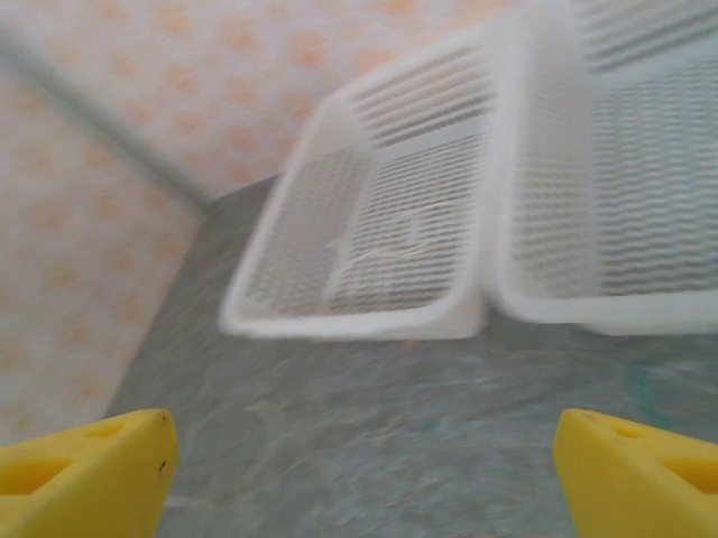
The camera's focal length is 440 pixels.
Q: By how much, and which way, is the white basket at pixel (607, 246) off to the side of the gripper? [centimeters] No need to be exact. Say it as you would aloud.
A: Right nineteen centimetres
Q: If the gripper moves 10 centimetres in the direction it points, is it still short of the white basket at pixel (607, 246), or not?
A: Yes
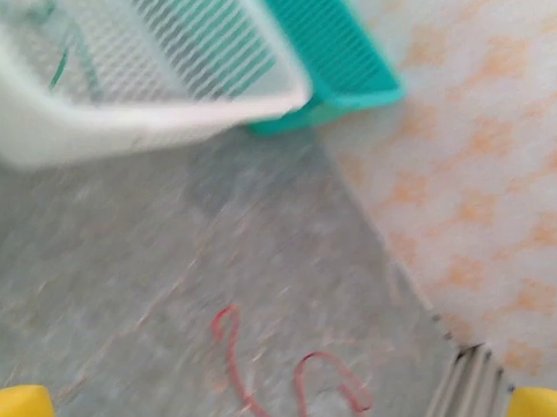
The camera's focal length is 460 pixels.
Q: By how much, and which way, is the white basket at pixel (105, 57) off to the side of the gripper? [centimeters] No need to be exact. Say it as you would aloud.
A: Left fifteen centimetres
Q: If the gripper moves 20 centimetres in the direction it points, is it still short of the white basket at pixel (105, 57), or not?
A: Yes
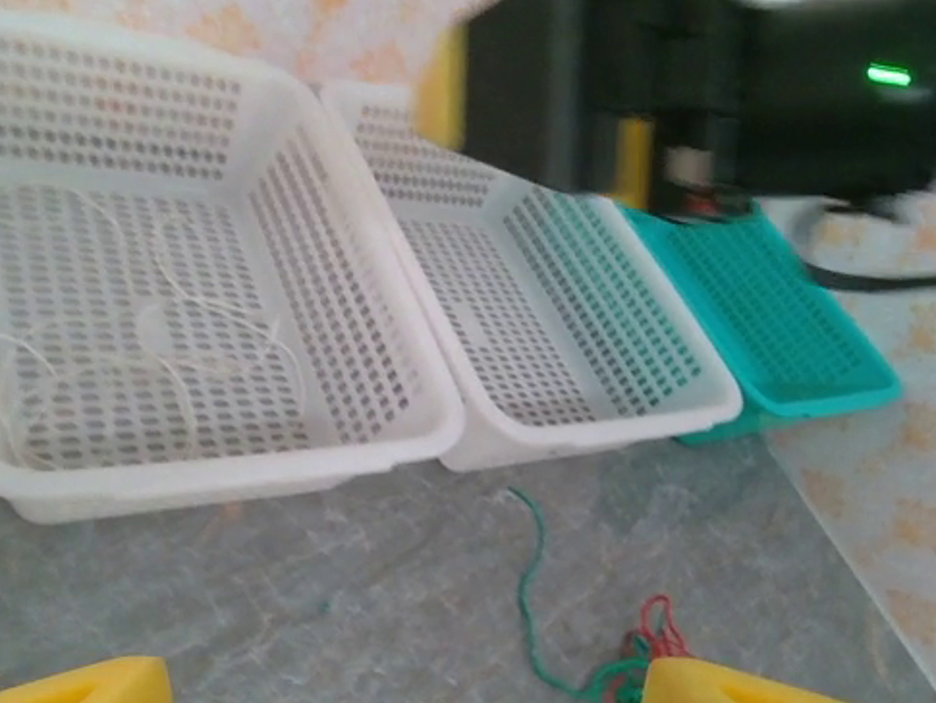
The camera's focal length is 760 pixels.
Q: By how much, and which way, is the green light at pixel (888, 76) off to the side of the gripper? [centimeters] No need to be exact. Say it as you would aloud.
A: Right twelve centimetres
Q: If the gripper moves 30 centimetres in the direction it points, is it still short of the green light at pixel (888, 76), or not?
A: No
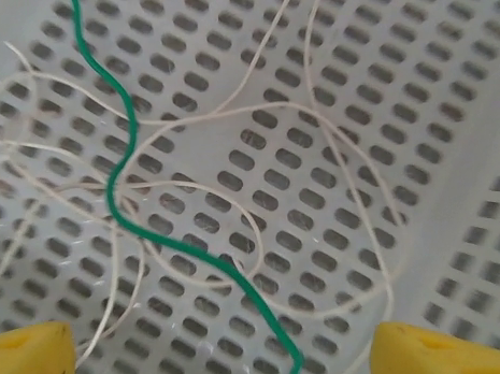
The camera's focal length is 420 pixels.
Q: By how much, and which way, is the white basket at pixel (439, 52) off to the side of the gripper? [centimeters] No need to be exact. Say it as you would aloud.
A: Right nine centimetres
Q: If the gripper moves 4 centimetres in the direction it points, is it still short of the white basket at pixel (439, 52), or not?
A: Yes
